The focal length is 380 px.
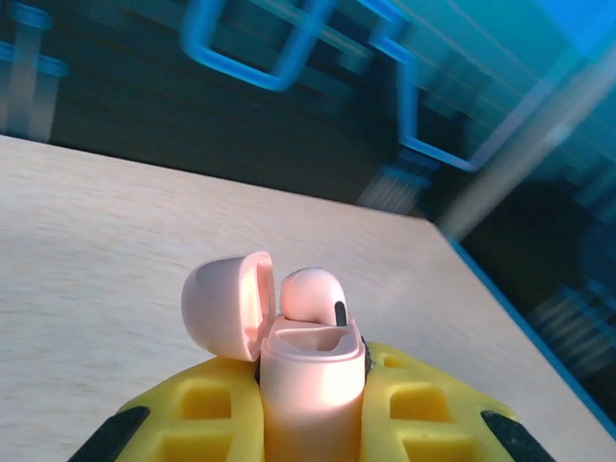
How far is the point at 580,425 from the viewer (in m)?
0.540

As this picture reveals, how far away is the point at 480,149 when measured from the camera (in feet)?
2.384

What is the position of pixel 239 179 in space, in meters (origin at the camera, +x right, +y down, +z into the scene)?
(-0.101, -0.075, 0.551)

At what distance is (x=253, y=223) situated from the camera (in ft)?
1.614

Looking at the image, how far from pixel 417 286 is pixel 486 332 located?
137 mm

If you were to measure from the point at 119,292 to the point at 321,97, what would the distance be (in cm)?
35.1

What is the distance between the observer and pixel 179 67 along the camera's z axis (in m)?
0.410

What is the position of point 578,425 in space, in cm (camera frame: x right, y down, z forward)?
(39.2, 28.3, 53.7)

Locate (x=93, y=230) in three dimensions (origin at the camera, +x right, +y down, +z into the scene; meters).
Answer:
(-0.202, 0.000, 0.351)

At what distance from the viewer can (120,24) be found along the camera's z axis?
36.1 centimetres

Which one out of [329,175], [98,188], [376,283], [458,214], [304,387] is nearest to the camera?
[304,387]

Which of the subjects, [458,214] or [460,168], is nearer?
[460,168]

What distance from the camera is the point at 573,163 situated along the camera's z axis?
69.7 cm

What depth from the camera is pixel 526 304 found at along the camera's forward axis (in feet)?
2.419

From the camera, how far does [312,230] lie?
0.554 meters

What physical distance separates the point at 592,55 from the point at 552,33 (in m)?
0.136

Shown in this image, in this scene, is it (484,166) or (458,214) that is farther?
(458,214)

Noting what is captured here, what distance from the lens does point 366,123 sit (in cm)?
57.2

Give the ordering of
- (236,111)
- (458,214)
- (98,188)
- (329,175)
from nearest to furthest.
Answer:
(98,188), (236,111), (329,175), (458,214)

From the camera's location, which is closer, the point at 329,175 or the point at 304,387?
the point at 304,387

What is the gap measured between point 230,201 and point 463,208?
0.558 m

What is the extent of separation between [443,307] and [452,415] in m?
0.568

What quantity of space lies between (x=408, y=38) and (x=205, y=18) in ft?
0.878
